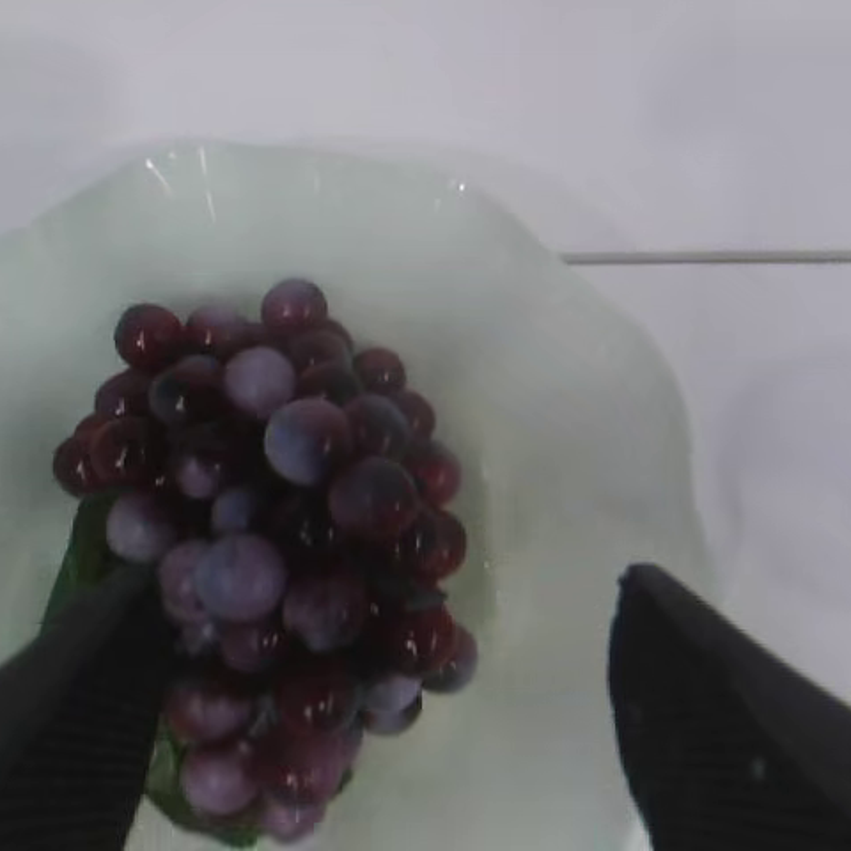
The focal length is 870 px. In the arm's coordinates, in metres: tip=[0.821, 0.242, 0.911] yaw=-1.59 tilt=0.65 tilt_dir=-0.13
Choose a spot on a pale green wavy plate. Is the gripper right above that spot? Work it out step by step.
Pale green wavy plate: pixel (548, 355)
Going straight down, the gripper lands at: (357, 632)
Offset right in the picture ≈ 0.055 m
Offset up in the picture ≈ 0.076 m
Picture right, in the arm's axes = (cos(yaw), sin(yaw)) = (cos(-1.59), sin(-1.59)) = (-0.019, -1.000)
Picture up, in the arm's axes = (-sin(yaw), cos(yaw)) = (1.000, -0.019)
Move = offset right * picture right + offset up * picture up = 0.055 * (-0.019, -1.000) + 0.076 * (1.000, -0.019) = (0.075, -0.056) m
Target = tip + move = (0.821, 0.242) + (0.075, -0.056) = (0.896, 0.186) m
Length of the move = sqrt(0.075^2 + (-0.056)^2) = 0.094 m
Lined up (within 0.02 m)? 0.094 >= 0.02, so no
